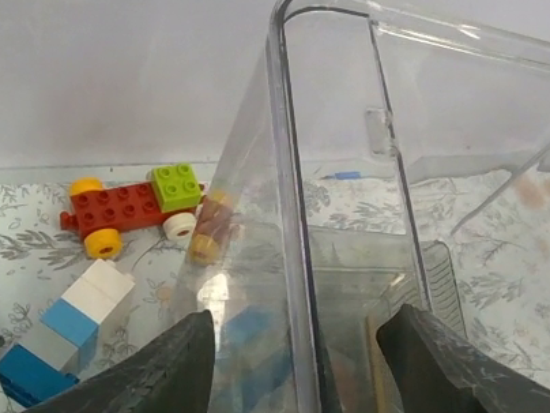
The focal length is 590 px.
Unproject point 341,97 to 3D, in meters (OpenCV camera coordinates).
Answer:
(0.022, -0.036, 0.197)

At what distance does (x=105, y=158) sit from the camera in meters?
0.51

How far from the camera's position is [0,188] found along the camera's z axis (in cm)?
48.2

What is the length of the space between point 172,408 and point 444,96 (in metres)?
0.17

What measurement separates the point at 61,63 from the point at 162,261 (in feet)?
0.55

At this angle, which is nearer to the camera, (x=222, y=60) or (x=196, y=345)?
(x=196, y=345)

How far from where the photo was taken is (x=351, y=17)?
20.9 centimetres

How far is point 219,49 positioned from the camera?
0.43 meters

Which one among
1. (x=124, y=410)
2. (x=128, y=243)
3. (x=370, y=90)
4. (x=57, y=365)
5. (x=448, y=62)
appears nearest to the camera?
(x=124, y=410)

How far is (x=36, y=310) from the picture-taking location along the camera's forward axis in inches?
17.36

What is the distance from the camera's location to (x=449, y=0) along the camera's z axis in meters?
0.45

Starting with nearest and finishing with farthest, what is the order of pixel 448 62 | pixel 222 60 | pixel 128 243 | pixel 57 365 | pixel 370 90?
pixel 370 90, pixel 448 62, pixel 57 365, pixel 222 60, pixel 128 243

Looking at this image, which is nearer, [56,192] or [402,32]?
[402,32]

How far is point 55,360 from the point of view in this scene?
1.203ft

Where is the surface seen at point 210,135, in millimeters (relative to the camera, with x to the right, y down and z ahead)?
(-55, -61, 518)

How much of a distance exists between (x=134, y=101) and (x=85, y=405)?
0.40m

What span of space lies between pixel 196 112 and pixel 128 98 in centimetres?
5.6

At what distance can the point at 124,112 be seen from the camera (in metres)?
0.47

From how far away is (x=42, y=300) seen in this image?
446 mm

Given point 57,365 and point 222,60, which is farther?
point 222,60

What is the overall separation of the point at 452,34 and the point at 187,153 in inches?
13.45

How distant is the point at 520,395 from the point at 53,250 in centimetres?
43.9

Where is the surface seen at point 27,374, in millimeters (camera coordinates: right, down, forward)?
(-150, 102, 359)
